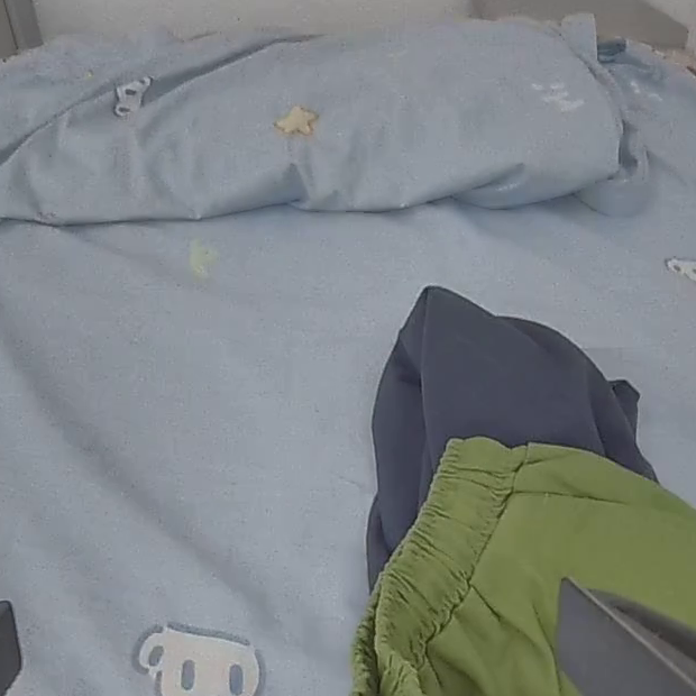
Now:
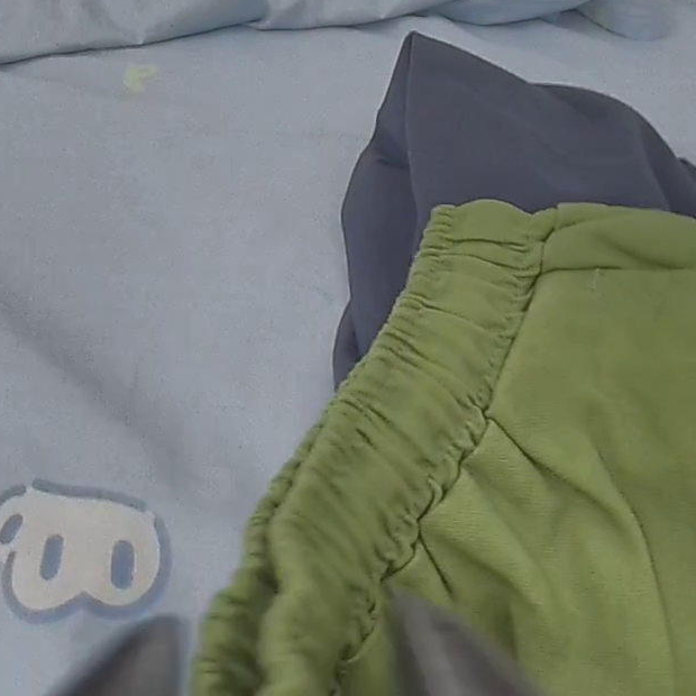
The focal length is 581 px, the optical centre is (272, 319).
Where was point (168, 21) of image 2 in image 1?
[223, 201]
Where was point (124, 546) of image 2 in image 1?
[236, 667]
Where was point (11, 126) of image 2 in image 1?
[99, 302]
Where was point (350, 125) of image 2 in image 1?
[377, 327]
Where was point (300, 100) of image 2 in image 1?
[337, 298]
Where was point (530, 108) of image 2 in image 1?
[510, 353]
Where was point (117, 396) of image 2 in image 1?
[219, 561]
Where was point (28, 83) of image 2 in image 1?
[105, 254]
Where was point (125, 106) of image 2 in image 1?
[194, 292]
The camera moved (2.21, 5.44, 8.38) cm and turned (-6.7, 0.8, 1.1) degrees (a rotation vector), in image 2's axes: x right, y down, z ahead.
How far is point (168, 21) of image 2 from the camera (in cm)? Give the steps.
Match in image 1: (223, 201)
Lens distortion: too large to triangulate
Depth ≈ 36.3 cm
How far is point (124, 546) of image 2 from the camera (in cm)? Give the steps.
Match in image 1: (236, 667)
Lens distortion: too large to triangulate
Depth ≈ 14.0 cm
